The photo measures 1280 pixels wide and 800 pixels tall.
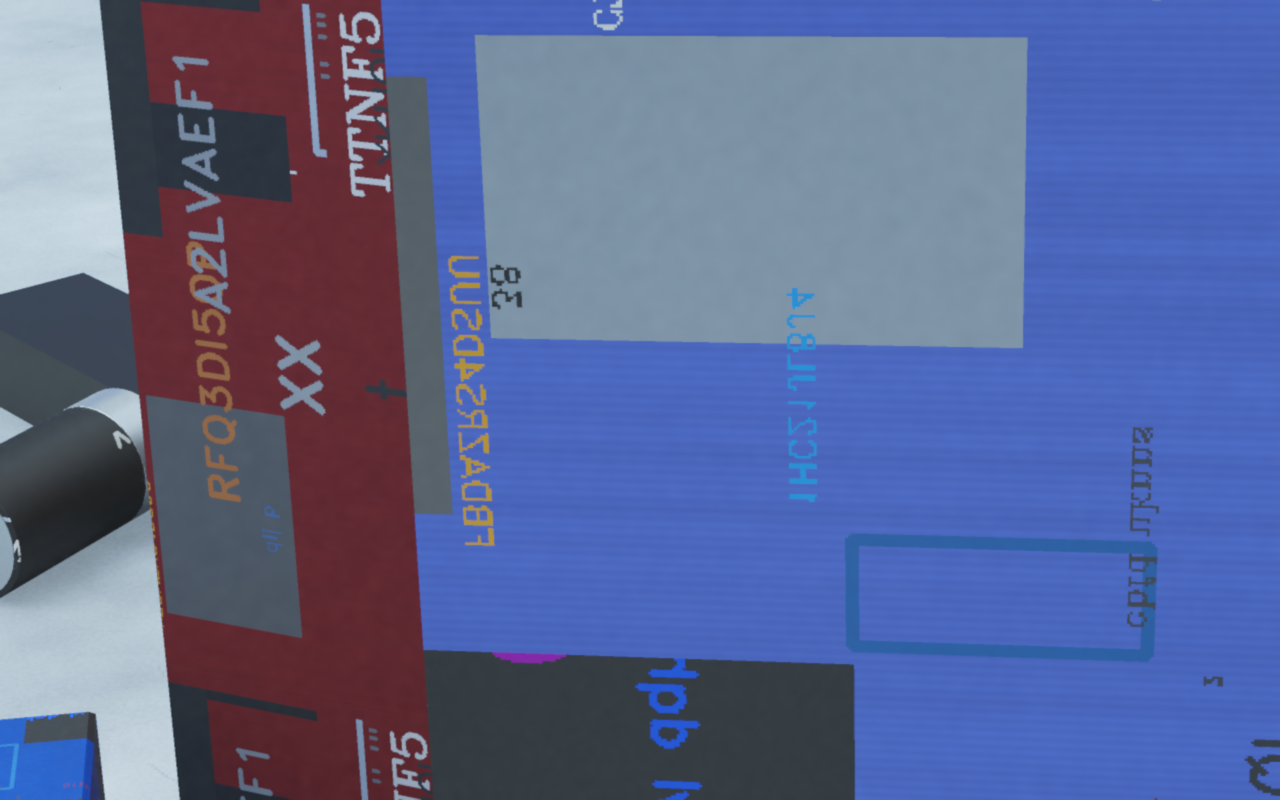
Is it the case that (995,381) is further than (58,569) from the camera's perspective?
No

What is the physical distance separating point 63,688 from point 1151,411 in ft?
1.277

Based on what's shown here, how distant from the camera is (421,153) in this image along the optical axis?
0.181 m

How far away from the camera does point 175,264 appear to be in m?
0.380

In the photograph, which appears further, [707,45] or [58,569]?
[58,569]

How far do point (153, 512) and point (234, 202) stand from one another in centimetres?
4.8

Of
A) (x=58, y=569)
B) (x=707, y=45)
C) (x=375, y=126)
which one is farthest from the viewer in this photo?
(x=58, y=569)

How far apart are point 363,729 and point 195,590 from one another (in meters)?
0.029

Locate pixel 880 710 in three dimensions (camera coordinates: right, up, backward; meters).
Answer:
(0.015, -0.020, -0.190)

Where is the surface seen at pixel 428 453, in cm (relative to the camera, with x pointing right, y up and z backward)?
(-1.3, -0.3, -18.8)

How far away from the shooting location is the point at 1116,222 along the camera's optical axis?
0.176 meters

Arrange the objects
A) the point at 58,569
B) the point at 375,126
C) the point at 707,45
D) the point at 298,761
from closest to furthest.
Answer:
1. the point at 707,45
2. the point at 375,126
3. the point at 298,761
4. the point at 58,569

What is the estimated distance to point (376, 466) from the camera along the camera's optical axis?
377mm

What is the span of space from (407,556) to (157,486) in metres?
0.037

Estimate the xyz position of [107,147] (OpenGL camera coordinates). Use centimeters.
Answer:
(-15.2, 7.2, -86.0)

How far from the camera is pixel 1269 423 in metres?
0.179

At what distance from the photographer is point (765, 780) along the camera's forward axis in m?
0.193

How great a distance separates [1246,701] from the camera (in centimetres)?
18.6

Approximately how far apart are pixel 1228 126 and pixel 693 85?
3.1 cm

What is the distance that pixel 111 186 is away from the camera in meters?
0.825

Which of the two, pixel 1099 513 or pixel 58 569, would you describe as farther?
pixel 58 569

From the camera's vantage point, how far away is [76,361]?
64.2 cm

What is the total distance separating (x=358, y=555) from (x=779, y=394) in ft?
0.676
